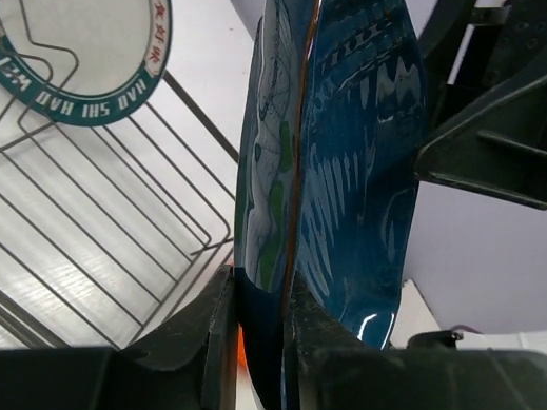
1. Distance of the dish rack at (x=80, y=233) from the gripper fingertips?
about 290 millimetres
